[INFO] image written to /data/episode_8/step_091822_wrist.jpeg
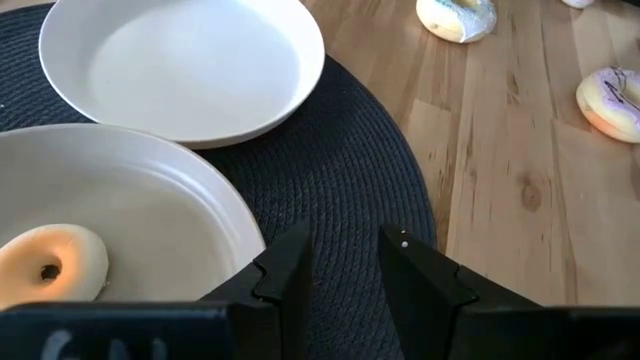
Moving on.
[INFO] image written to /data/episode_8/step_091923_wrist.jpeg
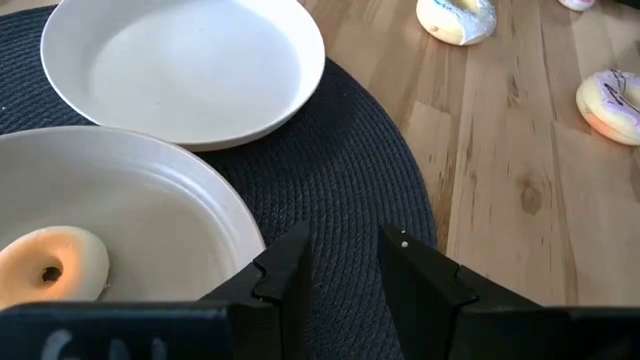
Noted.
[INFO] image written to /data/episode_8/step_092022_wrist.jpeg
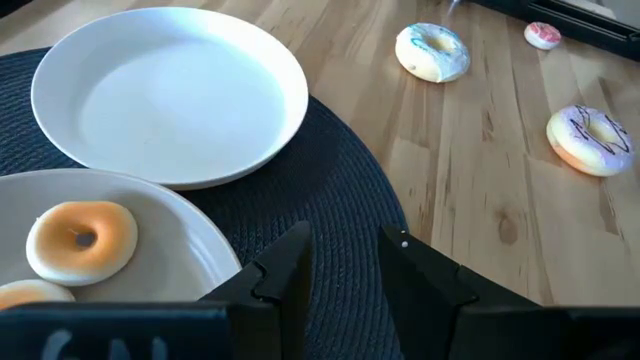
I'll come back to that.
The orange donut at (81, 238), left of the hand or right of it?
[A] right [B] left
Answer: [B] left
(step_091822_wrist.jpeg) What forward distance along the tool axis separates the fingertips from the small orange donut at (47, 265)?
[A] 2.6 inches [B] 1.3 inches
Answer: [B] 1.3 inches
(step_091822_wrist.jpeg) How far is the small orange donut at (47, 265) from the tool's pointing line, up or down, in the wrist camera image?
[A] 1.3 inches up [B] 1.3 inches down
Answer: [B] 1.3 inches down
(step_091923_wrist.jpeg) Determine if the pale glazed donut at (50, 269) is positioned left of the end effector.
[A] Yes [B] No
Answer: [A] Yes
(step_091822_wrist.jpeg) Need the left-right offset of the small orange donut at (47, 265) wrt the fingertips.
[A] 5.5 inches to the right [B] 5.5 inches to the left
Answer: [B] 5.5 inches to the left
